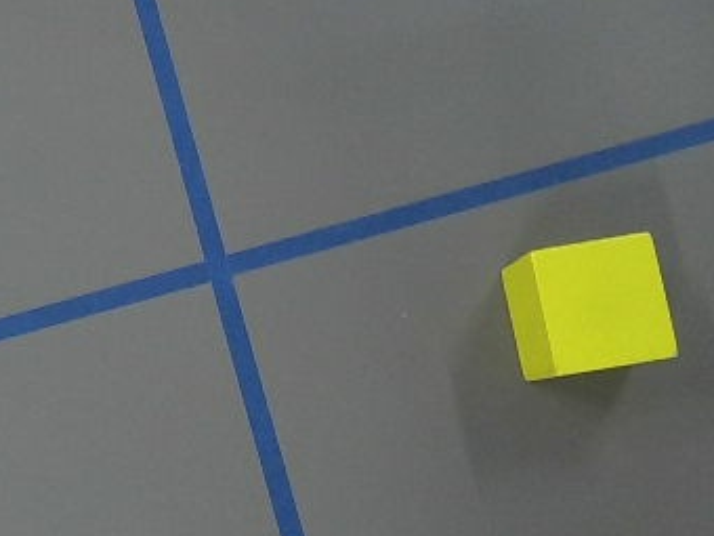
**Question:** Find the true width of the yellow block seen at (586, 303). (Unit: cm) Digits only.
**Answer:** 6.3

